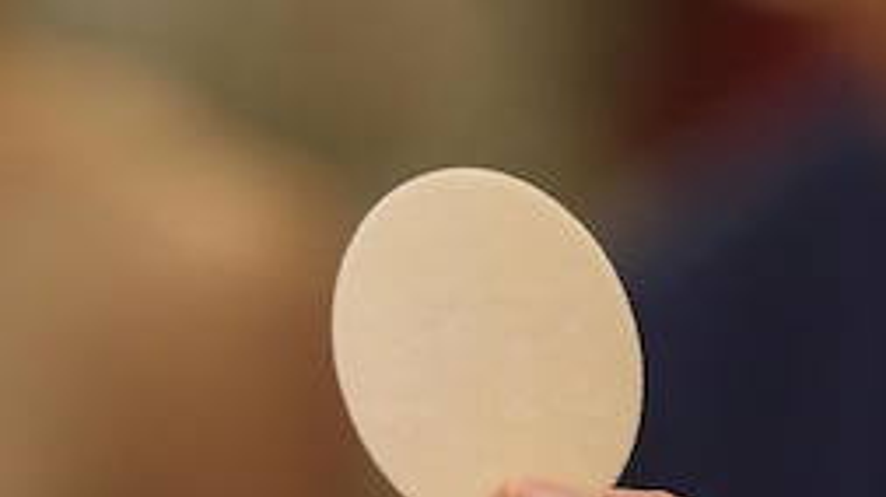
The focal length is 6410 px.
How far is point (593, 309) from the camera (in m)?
1.195
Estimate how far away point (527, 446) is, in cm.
120.6
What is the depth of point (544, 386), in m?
1.200
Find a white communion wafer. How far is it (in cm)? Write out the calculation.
Location: (485, 344)
Opposite edges: (421, 176), (534, 474)
Span in pixels = sqrt((534 - 421)**2 + (474 - 176)**2) = 319 px
True span ~ 5.9 cm
Distance from the camera = focal length * true span / span in pixels = 6410 * 5.9 / 319 = 118.6 cm
